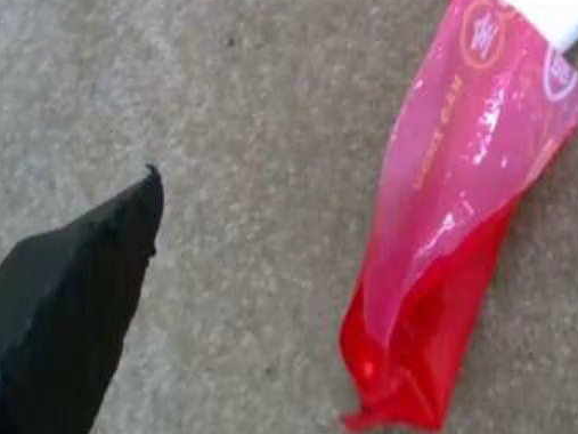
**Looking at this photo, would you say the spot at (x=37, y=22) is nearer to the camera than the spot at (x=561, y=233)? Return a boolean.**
False

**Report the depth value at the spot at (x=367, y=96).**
About 24.0 centimeters.

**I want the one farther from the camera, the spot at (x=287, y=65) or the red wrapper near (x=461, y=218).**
The spot at (x=287, y=65).

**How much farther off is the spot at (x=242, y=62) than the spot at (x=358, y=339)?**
About 9.0 centimeters.

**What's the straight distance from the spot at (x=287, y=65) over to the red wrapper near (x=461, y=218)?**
About 11.8 centimeters.

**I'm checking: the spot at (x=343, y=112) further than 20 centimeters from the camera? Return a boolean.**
True

